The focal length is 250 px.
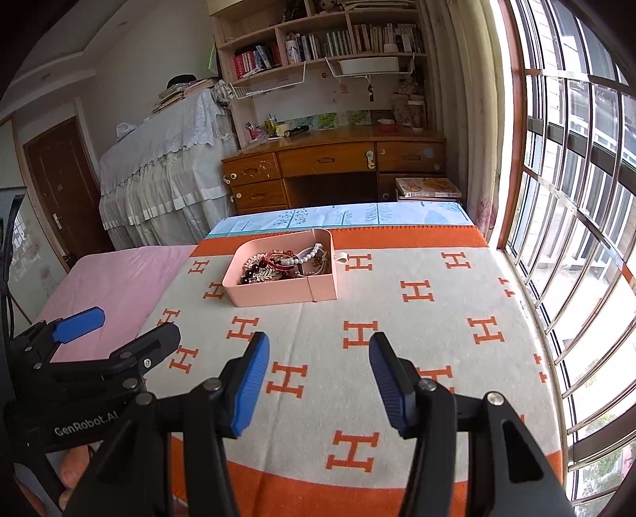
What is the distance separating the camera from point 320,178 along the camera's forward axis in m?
1.446

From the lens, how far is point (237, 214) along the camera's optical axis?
1.493 meters

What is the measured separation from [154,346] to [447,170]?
1238 mm

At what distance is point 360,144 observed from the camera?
0.997 meters

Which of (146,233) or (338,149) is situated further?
(146,233)

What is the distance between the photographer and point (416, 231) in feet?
1.483

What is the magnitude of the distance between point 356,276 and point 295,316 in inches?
4.63

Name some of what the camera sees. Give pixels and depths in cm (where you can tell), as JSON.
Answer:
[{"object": "white pearl strand", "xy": [306, 255]}, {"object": "pink box", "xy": [278, 294], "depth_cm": 35.5}]

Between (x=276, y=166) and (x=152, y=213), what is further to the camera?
(x=152, y=213)

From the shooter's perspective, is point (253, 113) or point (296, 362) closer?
point (296, 362)

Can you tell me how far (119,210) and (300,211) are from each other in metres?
1.832

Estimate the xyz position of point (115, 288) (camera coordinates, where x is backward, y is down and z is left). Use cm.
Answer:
(-73.8, 6.1, 83.5)

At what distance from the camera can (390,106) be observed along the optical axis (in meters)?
1.227

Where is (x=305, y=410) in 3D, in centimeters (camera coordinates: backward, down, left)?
(-23.6, 14.9, 1.5)

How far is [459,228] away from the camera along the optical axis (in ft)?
1.436

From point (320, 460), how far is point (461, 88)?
1.114 meters

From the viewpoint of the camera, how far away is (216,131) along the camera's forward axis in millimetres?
1187

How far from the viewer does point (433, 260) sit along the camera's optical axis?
0.382 metres
